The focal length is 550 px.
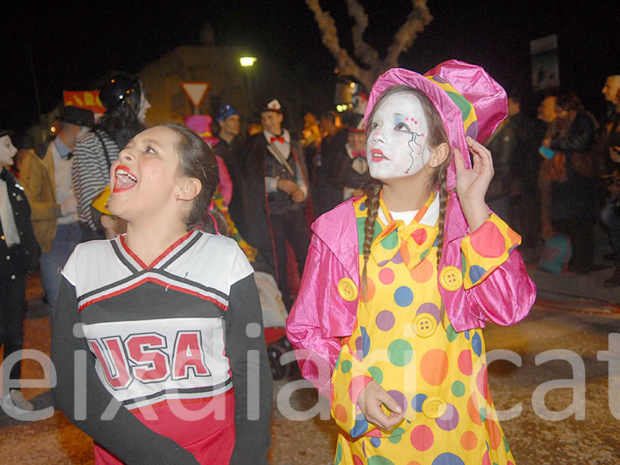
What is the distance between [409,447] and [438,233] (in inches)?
28.1

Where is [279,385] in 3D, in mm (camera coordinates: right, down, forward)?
(-232, 1144, 4144)

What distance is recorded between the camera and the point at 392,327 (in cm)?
183

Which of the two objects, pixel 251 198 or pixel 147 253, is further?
pixel 251 198

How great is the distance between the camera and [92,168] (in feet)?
11.2

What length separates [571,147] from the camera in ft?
23.1

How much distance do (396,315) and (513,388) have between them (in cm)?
258

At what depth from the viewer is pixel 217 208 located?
7.19 ft

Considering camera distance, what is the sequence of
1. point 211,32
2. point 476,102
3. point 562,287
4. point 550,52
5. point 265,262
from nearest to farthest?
1. point 476,102
2. point 265,262
3. point 562,287
4. point 550,52
5. point 211,32

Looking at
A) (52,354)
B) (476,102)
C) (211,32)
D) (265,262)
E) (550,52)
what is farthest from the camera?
(211,32)

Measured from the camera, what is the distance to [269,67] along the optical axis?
25.3 m

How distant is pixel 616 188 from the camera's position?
6.45m

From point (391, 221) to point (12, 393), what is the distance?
355 centimetres

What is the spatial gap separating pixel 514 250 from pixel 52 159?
15.2ft

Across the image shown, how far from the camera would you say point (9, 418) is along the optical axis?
3.97m

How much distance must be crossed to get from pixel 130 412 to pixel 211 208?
0.80 metres

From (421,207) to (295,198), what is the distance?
12.1ft

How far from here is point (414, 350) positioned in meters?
1.81

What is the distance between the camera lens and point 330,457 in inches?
127

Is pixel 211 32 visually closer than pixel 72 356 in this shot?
No

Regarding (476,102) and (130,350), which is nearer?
(130,350)

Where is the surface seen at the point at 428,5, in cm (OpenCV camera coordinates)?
(311, -593, 1445)

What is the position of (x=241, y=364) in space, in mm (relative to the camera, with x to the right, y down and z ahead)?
(-209, 402, 1675)
